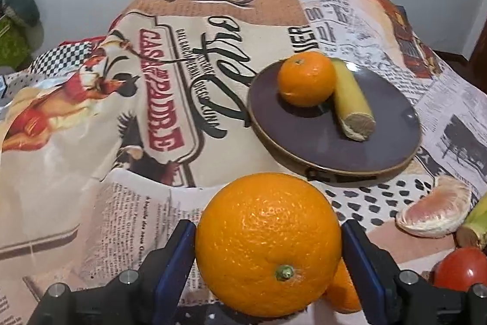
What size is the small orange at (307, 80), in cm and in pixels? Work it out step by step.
Physical size ≈ 5.7 cm
Edge pixels: (301, 53), (313, 106)
Size in the image = √((313 − 301)² + (106 − 53)²) = 54 px
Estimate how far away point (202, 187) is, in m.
0.221
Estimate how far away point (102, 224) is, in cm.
16.8
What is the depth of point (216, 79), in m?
0.308
